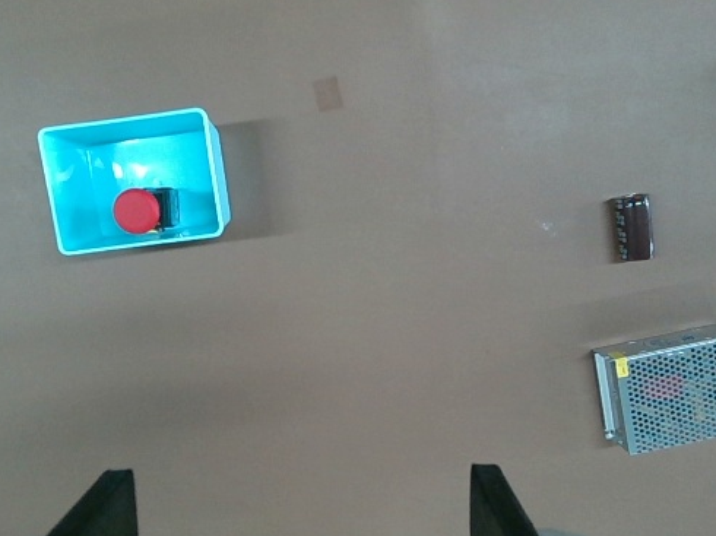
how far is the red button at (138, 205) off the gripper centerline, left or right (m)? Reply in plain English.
Looks like 0.160m left.

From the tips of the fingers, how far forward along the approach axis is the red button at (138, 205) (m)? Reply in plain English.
Still 0.313m.

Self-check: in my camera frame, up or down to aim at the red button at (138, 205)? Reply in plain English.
Up from the camera's view.

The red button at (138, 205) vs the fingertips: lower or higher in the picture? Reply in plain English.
The red button at (138, 205) is higher in the picture.

